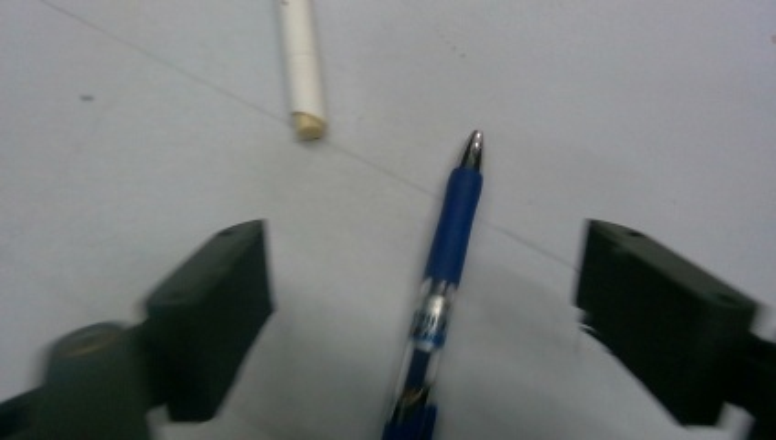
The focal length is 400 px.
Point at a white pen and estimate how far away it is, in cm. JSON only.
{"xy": [302, 68], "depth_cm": 14.2}
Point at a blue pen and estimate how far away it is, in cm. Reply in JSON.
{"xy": [412, 407], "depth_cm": 12.3}
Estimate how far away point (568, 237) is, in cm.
13.7
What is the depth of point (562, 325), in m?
0.130
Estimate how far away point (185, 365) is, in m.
0.064
